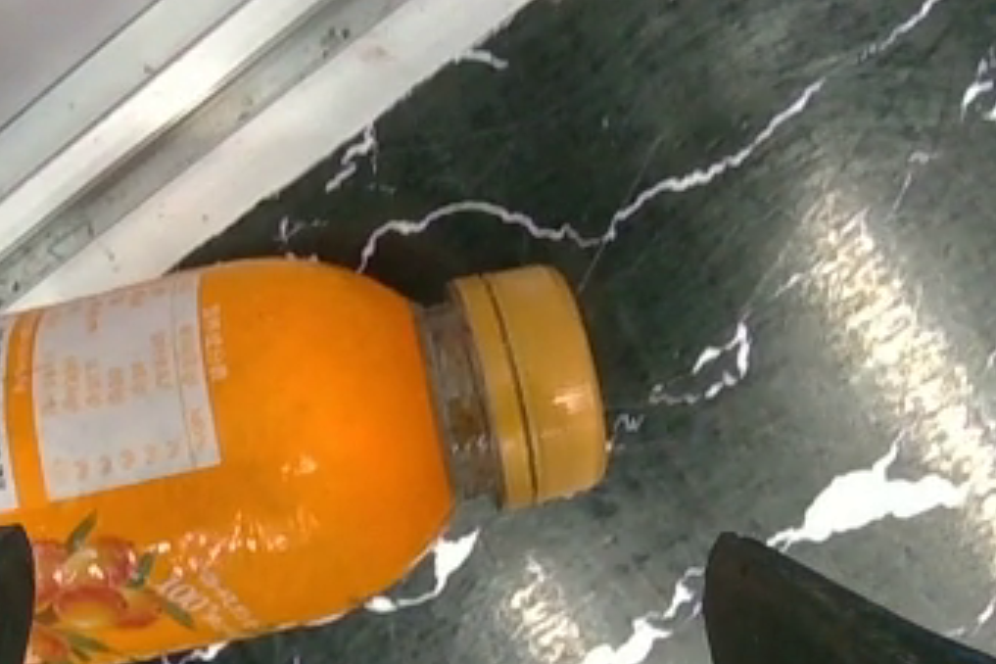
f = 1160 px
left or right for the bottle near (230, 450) Left
